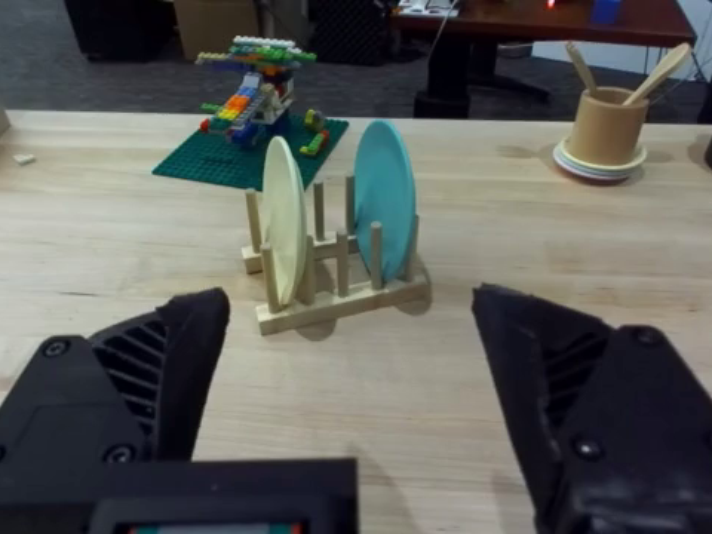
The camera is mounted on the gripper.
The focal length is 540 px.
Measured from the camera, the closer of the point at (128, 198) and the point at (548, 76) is the point at (128, 198).
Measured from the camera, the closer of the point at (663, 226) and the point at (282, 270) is the point at (282, 270).
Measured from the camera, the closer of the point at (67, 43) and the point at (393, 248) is the point at (393, 248).
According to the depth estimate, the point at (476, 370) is 14 inches from the camera.
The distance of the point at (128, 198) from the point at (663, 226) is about 19 inches.
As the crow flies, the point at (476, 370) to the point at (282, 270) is 6 inches.
